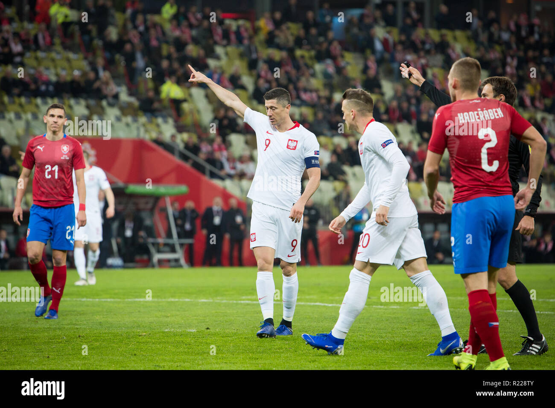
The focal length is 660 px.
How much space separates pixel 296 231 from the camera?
6730 millimetres

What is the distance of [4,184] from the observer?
58.6 ft

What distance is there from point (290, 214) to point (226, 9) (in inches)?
1049

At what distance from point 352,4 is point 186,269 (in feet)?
62.7

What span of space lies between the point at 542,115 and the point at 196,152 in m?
14.5

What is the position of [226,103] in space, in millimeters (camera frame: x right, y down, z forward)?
(-540, -1060, 6961)

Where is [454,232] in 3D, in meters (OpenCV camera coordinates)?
(1.20, 0.20, 4.50)

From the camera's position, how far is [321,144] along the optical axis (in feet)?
76.4

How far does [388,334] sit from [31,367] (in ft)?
11.2

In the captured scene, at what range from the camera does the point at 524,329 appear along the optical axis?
6.99 meters

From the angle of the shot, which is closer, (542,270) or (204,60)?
(542,270)

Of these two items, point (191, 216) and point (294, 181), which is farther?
point (191, 216)

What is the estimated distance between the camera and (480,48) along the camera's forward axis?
96.8ft

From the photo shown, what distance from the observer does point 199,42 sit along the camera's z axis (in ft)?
86.3

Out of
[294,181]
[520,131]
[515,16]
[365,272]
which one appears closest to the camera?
[520,131]

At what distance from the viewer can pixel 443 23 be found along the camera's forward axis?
3095 cm

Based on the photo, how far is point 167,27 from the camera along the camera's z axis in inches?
1033

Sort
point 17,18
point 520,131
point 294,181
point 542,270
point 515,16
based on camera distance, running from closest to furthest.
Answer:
point 520,131
point 294,181
point 542,270
point 17,18
point 515,16

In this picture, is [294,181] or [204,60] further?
[204,60]

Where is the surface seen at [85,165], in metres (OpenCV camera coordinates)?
(-2.31, -0.46, 7.98)

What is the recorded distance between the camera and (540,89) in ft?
93.3

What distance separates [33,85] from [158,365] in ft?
59.8
